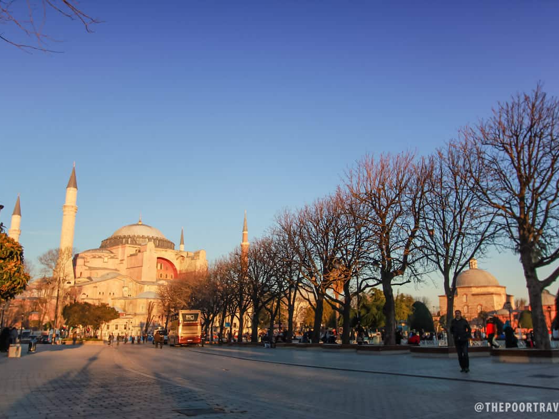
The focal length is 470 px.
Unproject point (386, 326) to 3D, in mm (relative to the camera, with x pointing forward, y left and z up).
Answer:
(25418, -5759, -6286)

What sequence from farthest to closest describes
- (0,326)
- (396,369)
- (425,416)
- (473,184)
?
(0,326), (473,184), (396,369), (425,416)

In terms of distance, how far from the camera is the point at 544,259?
16.8 meters

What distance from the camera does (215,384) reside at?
1204cm

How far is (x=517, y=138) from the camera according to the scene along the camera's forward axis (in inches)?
708

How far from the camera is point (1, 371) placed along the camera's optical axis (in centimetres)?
1567

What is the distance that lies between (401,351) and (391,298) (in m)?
2.76

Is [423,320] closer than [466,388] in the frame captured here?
No

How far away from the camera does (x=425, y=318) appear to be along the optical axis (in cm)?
5709

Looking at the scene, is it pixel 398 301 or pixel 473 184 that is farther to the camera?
pixel 398 301

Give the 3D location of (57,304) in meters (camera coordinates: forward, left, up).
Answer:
(54.34, 25.68, -10.94)

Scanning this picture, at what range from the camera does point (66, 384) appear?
38.7 ft

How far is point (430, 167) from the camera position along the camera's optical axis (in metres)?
25.3

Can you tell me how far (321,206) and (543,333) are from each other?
18.1 meters

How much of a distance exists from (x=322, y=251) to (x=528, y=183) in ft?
53.0

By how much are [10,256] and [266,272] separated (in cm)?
2956

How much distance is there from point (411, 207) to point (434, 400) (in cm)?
1737

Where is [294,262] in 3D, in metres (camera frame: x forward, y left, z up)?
(32.19, -1.00, -3.64)

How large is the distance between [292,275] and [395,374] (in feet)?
80.0

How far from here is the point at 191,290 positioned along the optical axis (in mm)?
63752

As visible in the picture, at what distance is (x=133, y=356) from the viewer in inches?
1011

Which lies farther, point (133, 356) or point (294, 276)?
point (294, 276)

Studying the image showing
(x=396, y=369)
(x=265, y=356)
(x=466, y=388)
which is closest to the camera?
(x=466, y=388)
